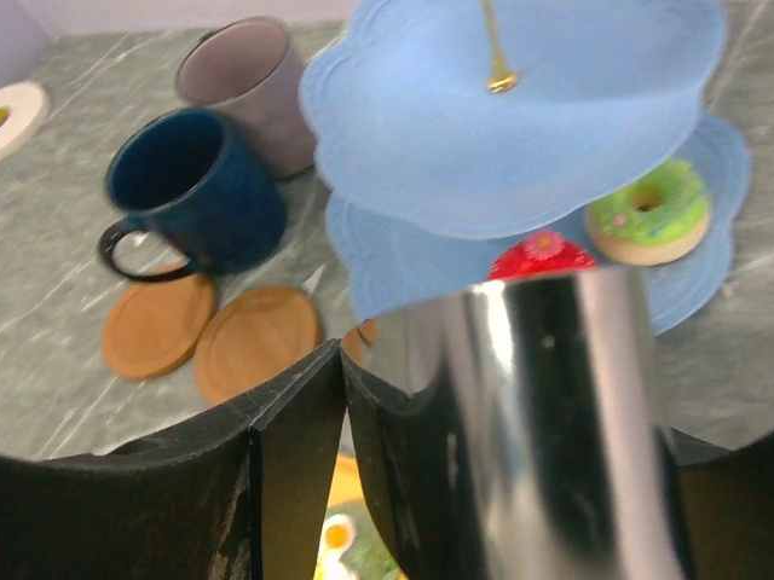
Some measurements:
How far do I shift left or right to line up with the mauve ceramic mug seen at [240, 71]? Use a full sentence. The TCP must translate sideways to align with the mauve ceramic mug seen at [240, 71], by 16.6 cm left.
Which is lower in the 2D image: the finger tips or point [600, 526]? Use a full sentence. In the 2D image, point [600, 526] appears lower than the finger tips.
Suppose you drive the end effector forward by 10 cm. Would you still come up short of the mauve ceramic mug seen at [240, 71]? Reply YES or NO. YES.
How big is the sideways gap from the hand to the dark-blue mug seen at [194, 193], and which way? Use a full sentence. The left-right offset of the dark-blue mug seen at [194, 193] with respect to the end effector is 15.4 cm left.
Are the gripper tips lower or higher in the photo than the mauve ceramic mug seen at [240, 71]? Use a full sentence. In the photo, the gripper tips appear lower than the mauve ceramic mug seen at [240, 71].
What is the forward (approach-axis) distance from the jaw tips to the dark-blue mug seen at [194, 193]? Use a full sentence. The axial distance from the jaws to the dark-blue mug seen at [194, 193] is 16.3 cm.
